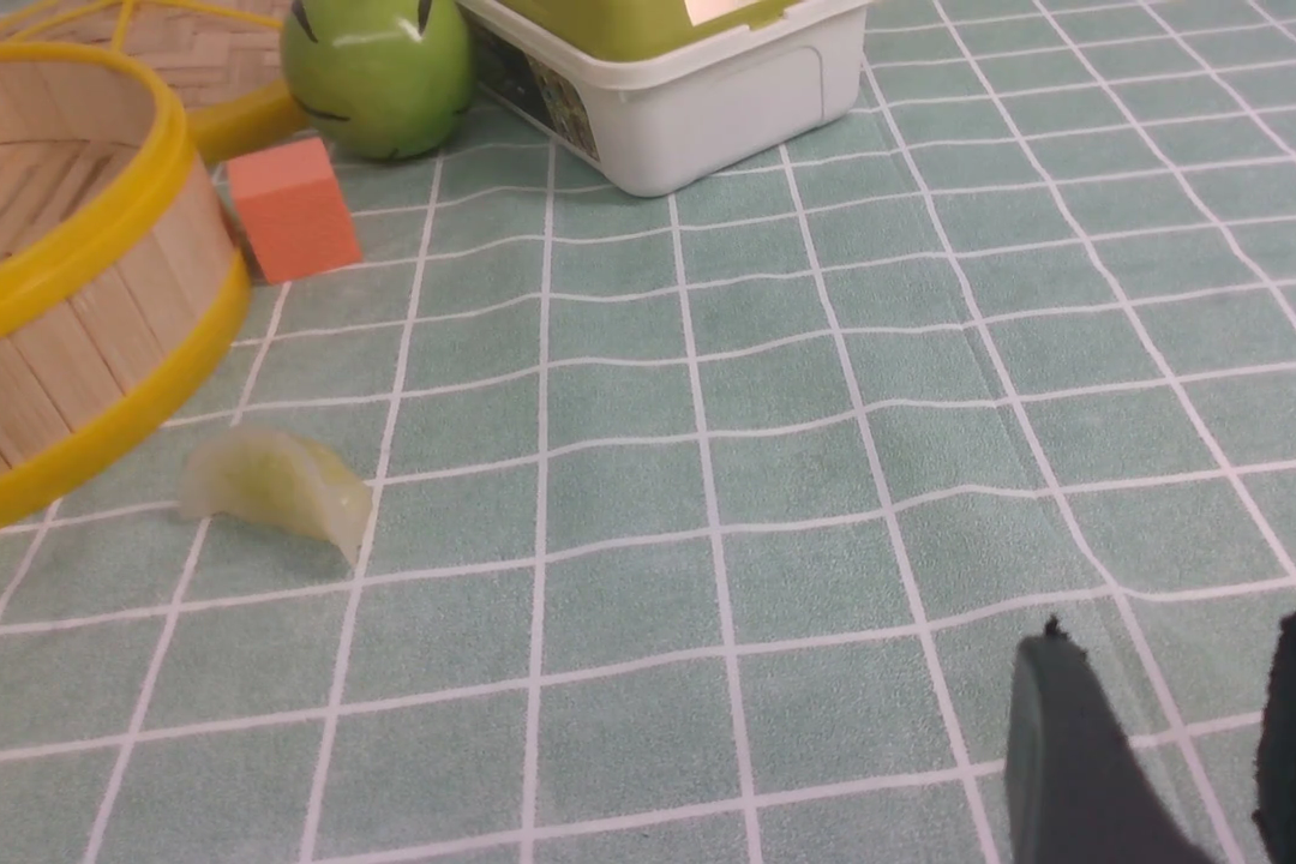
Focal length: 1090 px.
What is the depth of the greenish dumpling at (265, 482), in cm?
31.7
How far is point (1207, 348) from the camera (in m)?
0.349
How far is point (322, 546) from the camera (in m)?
0.308
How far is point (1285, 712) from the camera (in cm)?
10.3
